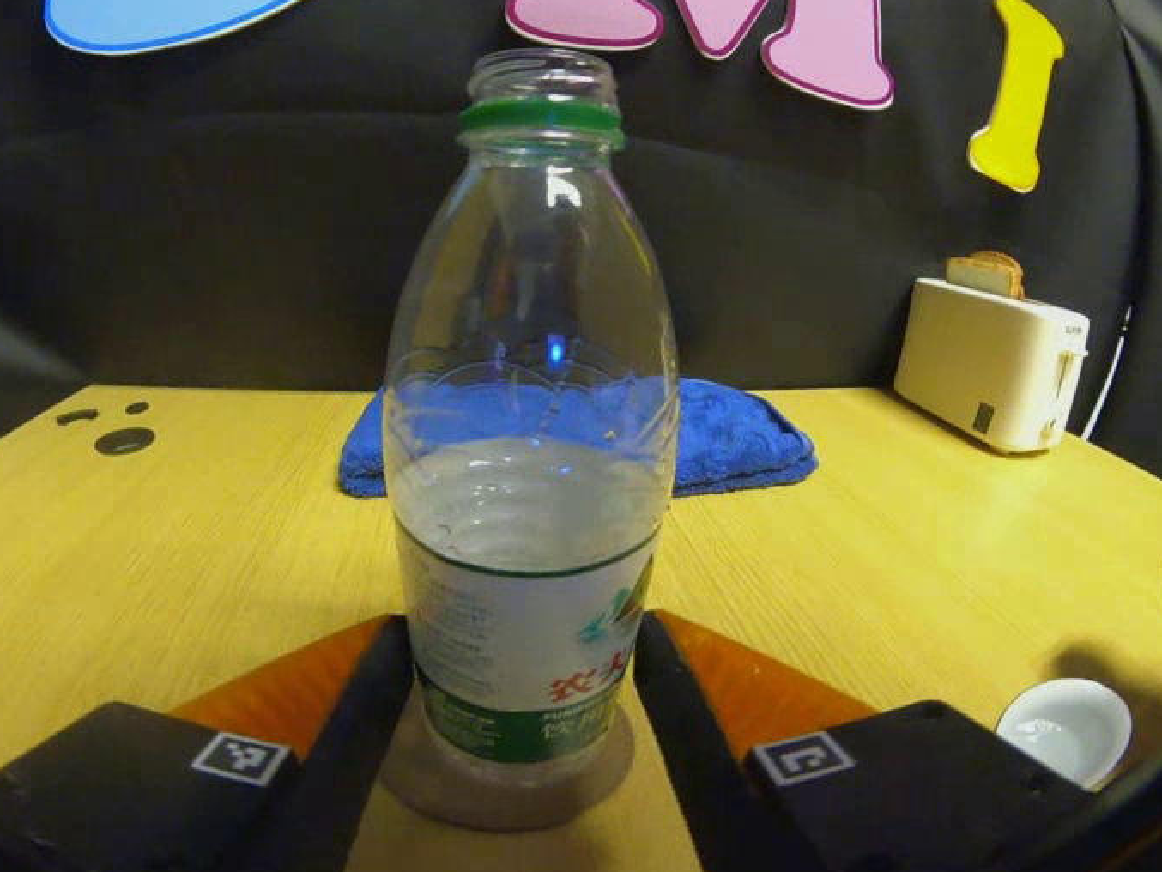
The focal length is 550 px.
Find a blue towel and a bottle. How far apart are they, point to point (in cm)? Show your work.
Blue towel: at (742, 450), depth ~ 35.0 cm
Bottle: at (529, 393), depth ~ 8.9 cm
Difference across the image ~ 15.9 cm
Depth difference = 35.0 - 8.9 = 26.1 cm
Total distance = sqrt(difference across the image**2 + depth difference**2) = sqrt(15.9**2 + 26.1**2) = 30.6 cm
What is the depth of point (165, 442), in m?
0.366
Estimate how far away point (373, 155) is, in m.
0.352
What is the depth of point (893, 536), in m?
0.282
